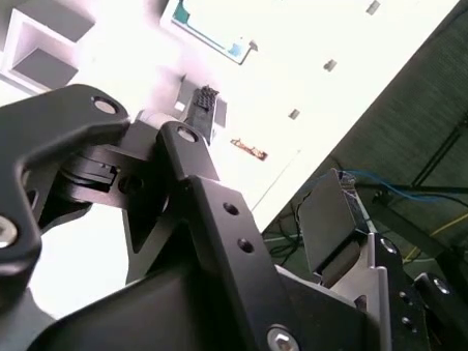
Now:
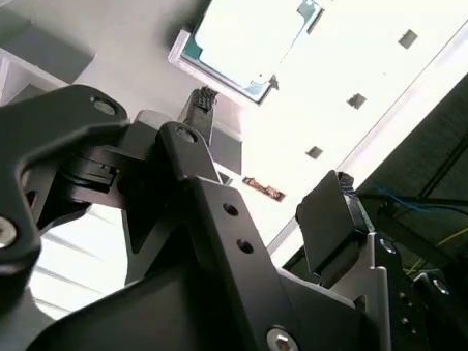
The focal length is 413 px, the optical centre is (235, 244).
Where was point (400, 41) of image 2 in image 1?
[367, 10]
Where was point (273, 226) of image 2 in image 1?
[258, 186]
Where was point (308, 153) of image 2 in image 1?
[289, 116]
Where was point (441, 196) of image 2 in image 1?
[434, 184]
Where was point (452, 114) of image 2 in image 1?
[445, 104]
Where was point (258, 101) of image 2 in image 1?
[240, 63]
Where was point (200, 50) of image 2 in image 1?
[188, 14]
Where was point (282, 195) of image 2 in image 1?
[265, 155]
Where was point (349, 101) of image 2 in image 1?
[324, 67]
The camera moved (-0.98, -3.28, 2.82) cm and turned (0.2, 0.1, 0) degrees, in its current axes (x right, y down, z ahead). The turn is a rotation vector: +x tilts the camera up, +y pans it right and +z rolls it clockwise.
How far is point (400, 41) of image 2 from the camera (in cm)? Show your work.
Same point in image 1: (367, 10)
Lens distortion: small
Without the rotation = (367, 10) rotated by (-0.2, -0.1, 0) degrees = (366, 12)
Disparity in x = 366 - 400 = -34 px
Pixels from centre = 366 - 235 = 131 px
Depth = (focal length * move right - pixels from centre * move ahead) / disparity = (413 * (-0.98) - 131 * 2.82) / (-34) = (-404.74 - 369.42) / (-34) = -774.16 / (-34) = 22.8 cm
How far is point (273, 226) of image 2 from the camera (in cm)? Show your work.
Same point in image 1: (258, 186)
Lens distortion: small
Without the rotation = (258, 186) rotated by (-0.2, -0.1, 0) degrees = (257, 187)
Disparity in y = 187 - 226 = -39 px
Pixels from centre = 187 - 244 = -57 px
Depth = (focal length * move down - pixels from centre * move ahead) / disparity = (413 * (-3.28) - (-57) * 2.82) / (-39) = (-1354.64 - (-160.74)) / (-39) = -1193.9 / (-39) = 30.6 cm
